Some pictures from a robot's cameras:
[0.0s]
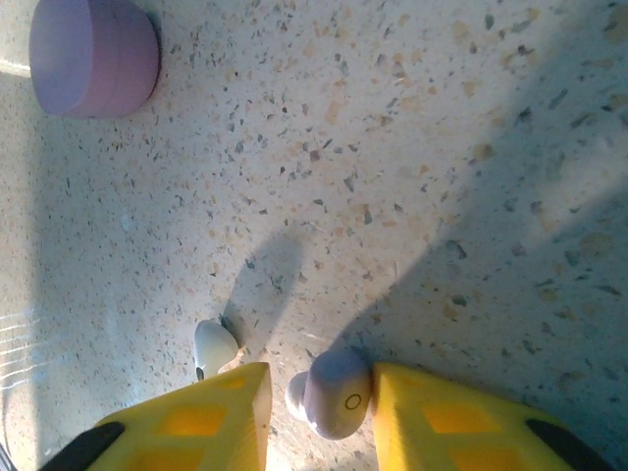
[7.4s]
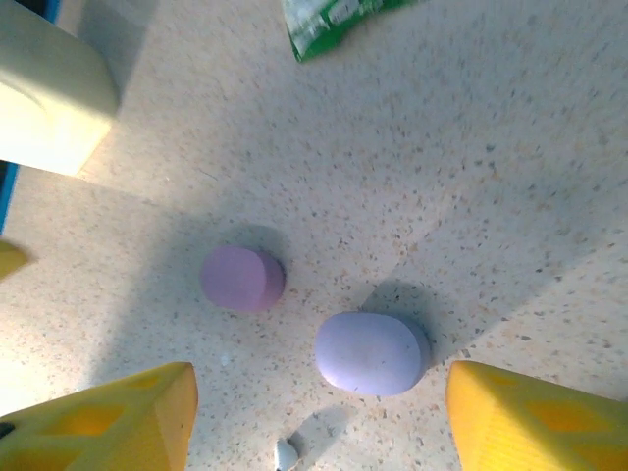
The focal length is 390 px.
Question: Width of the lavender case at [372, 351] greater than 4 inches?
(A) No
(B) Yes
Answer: (A) No

